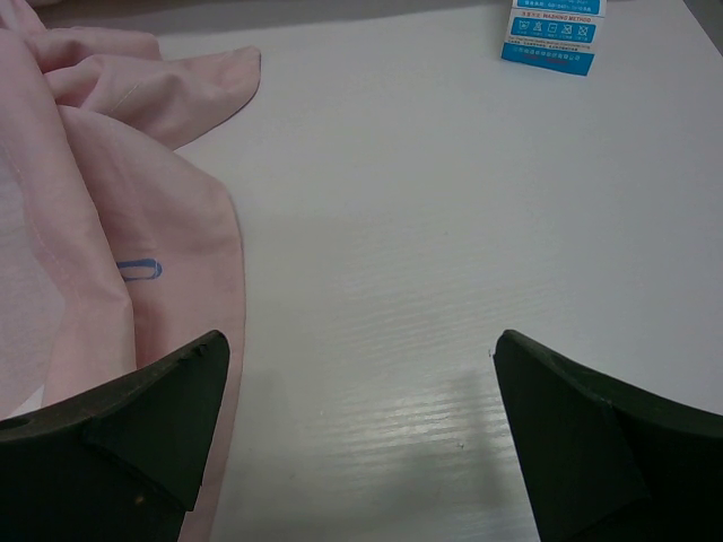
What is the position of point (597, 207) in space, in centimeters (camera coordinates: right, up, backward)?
(10.7, 3.1, -20.6)

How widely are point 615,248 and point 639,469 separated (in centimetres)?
14.8

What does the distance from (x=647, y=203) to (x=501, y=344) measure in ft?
0.392

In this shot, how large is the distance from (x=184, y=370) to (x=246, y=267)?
0.325 feet

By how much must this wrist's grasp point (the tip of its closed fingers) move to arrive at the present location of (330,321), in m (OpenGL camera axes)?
(-0.014, 0.003, -0.045)

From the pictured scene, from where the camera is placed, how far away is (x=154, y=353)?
0.187 m

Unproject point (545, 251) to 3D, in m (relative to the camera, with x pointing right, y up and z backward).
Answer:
(0.080, 0.010, -0.199)

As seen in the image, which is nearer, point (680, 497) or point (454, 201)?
point (680, 497)

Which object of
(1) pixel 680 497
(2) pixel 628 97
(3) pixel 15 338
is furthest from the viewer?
(2) pixel 628 97

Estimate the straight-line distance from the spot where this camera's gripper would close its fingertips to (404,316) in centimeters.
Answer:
4.7

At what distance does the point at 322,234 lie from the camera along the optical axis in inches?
8.29

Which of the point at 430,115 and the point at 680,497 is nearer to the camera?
the point at 680,497

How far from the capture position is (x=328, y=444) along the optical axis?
6.82 inches

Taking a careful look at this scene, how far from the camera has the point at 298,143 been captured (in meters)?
0.234

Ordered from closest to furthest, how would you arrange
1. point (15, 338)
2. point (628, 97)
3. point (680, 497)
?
point (680, 497), point (15, 338), point (628, 97)

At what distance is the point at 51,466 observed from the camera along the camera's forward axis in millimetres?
65

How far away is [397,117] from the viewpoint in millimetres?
235

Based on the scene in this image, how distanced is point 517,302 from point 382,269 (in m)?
0.061

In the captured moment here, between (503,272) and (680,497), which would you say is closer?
(680,497)

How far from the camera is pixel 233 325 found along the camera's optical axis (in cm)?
19.3

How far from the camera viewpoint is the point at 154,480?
9.6 centimetres

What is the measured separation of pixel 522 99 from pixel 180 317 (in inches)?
7.99

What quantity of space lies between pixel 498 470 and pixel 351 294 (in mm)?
91

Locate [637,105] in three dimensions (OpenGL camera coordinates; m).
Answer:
(0.140, 0.087, -0.227)

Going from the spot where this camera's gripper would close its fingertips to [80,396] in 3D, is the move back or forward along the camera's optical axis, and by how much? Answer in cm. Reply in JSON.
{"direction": "back", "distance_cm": 5.8}

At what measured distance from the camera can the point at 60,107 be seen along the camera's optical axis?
186 millimetres

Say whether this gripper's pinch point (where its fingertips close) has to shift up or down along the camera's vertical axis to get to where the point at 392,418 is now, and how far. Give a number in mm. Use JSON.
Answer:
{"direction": "down", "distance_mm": 34}
